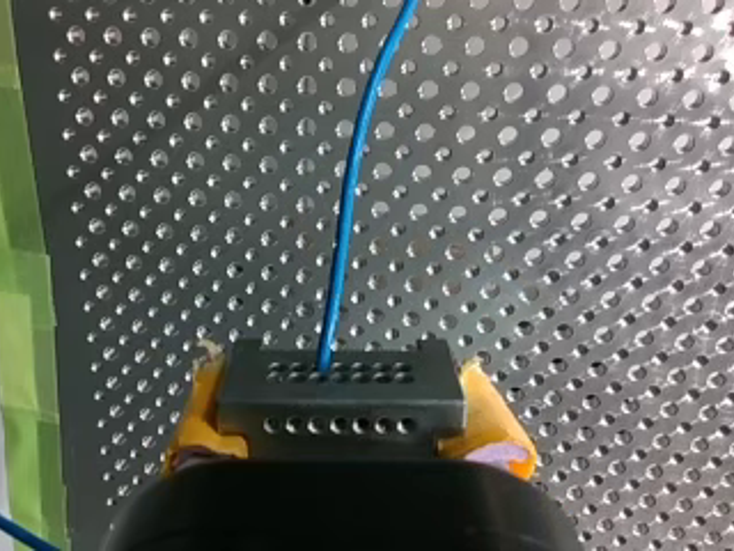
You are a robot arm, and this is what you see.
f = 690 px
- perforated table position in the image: column 641, row 285
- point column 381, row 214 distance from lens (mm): 365
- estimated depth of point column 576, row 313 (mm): 369
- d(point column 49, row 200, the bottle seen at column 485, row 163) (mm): Bottle not found.
